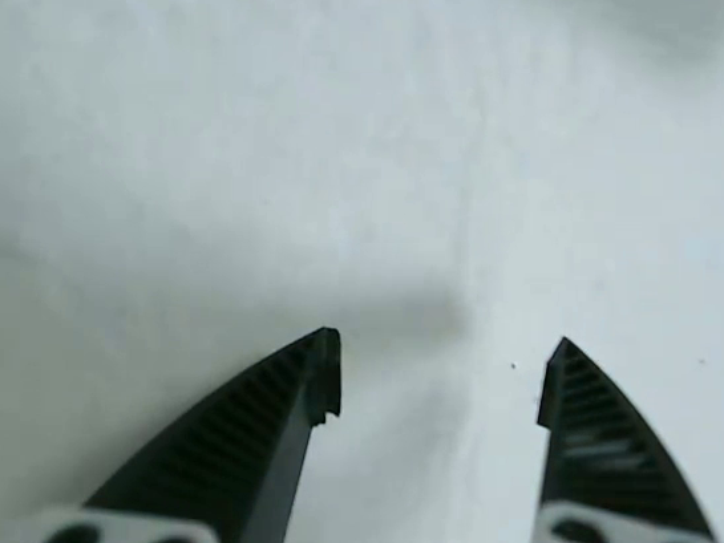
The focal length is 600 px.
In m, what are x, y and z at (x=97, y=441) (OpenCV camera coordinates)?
(-0.053, 0.034, 0.121)

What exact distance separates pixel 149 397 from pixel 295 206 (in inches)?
1.99

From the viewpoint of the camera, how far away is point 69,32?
0.401ft

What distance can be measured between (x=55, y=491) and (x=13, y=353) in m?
0.028

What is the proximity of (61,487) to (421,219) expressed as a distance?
94 millimetres

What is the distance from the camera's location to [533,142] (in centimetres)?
15.2

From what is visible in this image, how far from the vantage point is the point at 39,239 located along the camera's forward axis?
0.391 feet

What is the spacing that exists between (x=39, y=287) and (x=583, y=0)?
0.485 ft

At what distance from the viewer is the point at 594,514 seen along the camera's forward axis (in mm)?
80

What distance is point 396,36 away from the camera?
143 millimetres

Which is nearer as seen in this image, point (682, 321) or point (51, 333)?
point (51, 333)

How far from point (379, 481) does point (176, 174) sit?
81 millimetres

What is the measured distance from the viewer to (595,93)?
0.516ft

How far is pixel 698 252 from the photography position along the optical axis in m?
0.164

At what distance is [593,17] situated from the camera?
0.158 metres

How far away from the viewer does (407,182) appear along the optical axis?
142 millimetres

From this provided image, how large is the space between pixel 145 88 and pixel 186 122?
0.42 inches

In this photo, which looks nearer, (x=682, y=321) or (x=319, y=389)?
(x=319, y=389)

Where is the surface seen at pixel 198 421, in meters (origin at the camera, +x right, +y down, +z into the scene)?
(-0.027, 0.025, 0.100)

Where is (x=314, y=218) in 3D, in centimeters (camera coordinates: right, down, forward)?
(-1.1, -1.2, 13.5)
